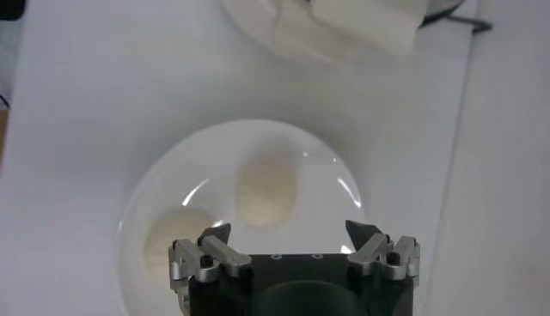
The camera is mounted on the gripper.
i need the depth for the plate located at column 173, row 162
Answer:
31.9 cm
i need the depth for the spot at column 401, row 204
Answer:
43.6 cm
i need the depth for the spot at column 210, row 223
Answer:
34.4 cm
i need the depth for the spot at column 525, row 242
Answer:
35.5 cm
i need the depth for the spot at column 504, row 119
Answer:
39.9 cm
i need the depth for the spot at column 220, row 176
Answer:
34.3 cm
